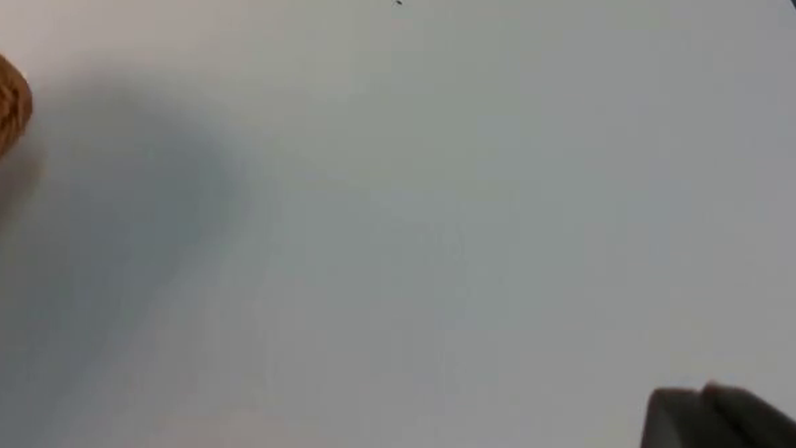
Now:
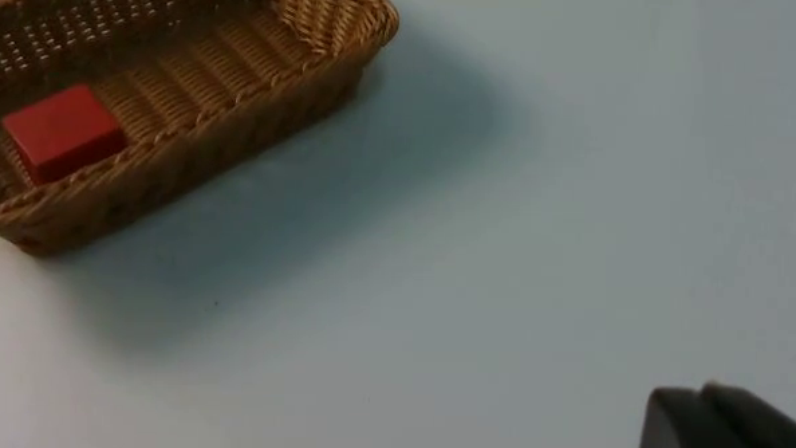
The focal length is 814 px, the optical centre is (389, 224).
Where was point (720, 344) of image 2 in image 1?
[417, 404]
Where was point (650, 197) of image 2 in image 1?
[335, 258]
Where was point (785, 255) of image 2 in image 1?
[463, 290]
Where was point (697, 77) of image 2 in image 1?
[361, 107]
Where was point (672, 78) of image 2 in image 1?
[337, 114]
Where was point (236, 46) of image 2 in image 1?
out of view
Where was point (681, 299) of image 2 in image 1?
[377, 365]
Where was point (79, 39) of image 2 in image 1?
out of view
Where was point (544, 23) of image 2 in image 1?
[201, 71]
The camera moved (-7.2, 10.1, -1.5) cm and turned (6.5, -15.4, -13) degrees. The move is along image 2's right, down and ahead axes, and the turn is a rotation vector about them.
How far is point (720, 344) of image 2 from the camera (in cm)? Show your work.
In image 1: (417, 404)
Lens distortion: small
With the camera's turn undone = (417, 404) rotated by (-6.5, 15.4, 13) degrees = (590, 541)
Parallax in y = 541 - 344 = 197 px
Pixels from centre = 541 - 224 = 317 px
Depth = (focal length × move down - pixels from centre × move ahead) / parallax = (814 × 10.1 - 317 × (-1.5)) / 197 = (8221.4 - (-475.5)) / 197 = 8696.9 / 197 = 44.1 cm
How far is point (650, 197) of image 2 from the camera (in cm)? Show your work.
In image 1: (335, 258)
Lens distortion: small
With the camera's turn undone = (335, 258) rotated by (-6.5, 15.4, 13) degrees = (538, 364)
Parallax in y = 364 - 197 = 167 px
Pixels from centre = 364 - 224 = 140 px
Depth = (focal length × move down - pixels from centre × move ahead) / parallax = (814 × 10.1 - 140 × (-1.5)) / 167 = (8221.4 - (-210)) / 167 = 8431.4 / 167 = 50.5 cm
